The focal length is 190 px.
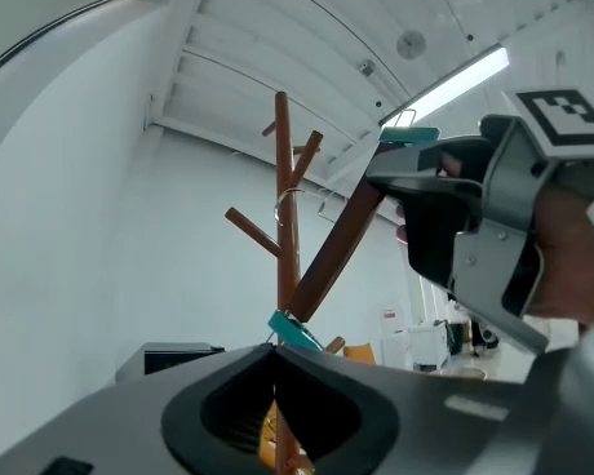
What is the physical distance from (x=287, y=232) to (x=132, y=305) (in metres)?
1.256

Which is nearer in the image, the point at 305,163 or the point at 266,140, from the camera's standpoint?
the point at 305,163

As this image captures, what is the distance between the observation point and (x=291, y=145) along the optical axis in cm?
36.3

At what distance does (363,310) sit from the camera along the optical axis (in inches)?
90.15

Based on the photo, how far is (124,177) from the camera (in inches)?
41.73

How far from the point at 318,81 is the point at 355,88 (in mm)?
339

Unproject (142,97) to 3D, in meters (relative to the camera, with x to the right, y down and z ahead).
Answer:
(-0.990, -0.982, 0.914)

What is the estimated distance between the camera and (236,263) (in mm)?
1481

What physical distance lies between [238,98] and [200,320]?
1847 millimetres

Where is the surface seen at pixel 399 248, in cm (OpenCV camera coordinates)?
(197.5, 19.2, 361.9)

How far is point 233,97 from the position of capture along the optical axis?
145.7 centimetres

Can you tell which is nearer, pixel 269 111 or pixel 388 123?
pixel 388 123

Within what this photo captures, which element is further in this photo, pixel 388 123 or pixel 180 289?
pixel 388 123

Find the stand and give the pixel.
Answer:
(284, 196)

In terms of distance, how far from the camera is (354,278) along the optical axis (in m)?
2.370

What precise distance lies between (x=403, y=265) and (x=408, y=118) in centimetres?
277.8

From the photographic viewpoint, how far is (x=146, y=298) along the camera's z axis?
98.2cm

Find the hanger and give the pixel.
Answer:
(338,253)

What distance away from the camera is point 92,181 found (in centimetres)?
55.8
